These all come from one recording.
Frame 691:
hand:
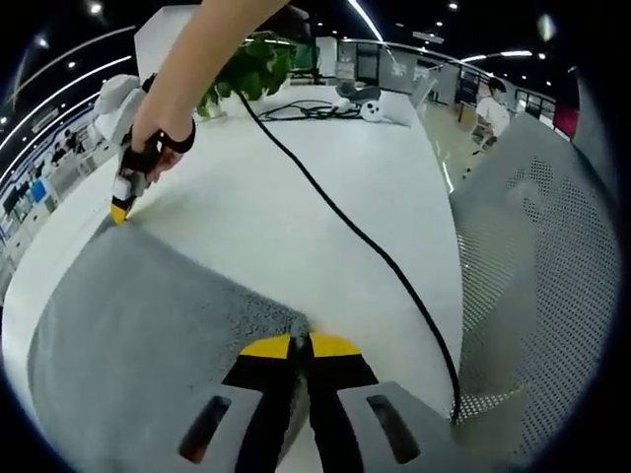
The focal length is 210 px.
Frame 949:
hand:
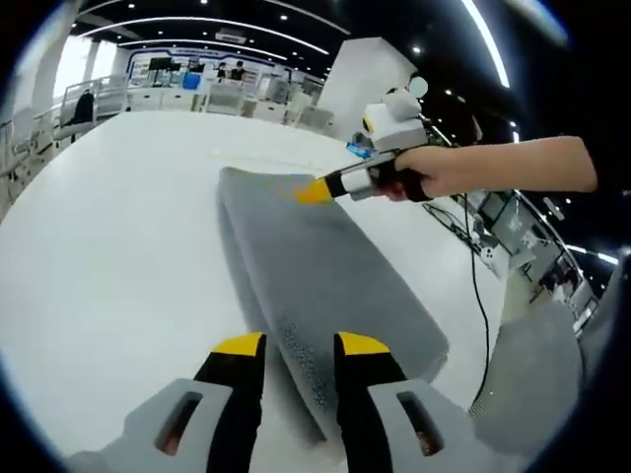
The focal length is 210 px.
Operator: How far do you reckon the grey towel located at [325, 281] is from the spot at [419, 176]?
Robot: 180 mm
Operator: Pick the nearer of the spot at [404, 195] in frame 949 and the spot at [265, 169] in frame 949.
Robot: The spot at [404, 195] in frame 949
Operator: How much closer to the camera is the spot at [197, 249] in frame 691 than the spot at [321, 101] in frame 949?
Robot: 3185 mm
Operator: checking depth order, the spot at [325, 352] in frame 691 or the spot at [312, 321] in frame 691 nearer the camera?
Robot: The spot at [325, 352] in frame 691
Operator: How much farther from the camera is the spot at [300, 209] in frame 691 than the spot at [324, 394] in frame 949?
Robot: 120 mm
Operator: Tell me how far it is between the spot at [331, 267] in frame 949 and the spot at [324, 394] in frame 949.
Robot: 101 mm
